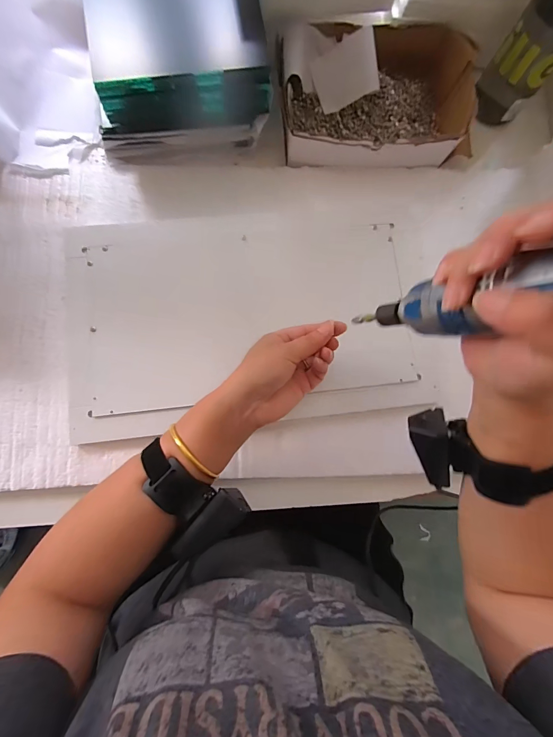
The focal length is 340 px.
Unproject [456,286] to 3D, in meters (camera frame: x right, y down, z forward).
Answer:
(0.098, -0.044, 0.182)

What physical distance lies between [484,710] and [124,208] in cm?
54.8

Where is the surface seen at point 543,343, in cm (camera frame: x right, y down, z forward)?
(11.9, -1.1, 15.0)

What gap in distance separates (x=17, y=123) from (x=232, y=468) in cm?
52.6

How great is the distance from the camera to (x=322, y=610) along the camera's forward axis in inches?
9.90

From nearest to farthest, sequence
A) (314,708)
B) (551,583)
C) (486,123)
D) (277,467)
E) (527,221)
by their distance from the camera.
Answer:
(527,221) → (314,708) → (551,583) → (277,467) → (486,123)

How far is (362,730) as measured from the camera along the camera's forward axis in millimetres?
173

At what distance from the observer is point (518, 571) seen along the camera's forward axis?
0.884 feet

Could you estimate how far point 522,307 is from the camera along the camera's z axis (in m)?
0.152

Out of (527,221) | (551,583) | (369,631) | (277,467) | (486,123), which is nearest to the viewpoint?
(527,221)

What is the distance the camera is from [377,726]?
174 mm

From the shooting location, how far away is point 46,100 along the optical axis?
460mm

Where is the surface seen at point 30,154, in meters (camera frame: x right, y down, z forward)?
(-0.326, -0.284, 0.445)

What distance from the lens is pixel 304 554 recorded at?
0.391 m

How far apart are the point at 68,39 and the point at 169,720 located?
73.8cm

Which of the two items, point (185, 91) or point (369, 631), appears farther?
point (185, 91)

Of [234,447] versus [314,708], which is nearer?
[314,708]

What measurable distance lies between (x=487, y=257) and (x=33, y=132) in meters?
0.584

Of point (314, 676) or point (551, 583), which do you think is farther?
point (551, 583)

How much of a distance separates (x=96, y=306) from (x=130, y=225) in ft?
0.358

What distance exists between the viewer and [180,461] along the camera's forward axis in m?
0.289

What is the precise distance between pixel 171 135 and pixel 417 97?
13.61 inches

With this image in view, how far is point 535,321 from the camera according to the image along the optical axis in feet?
0.485
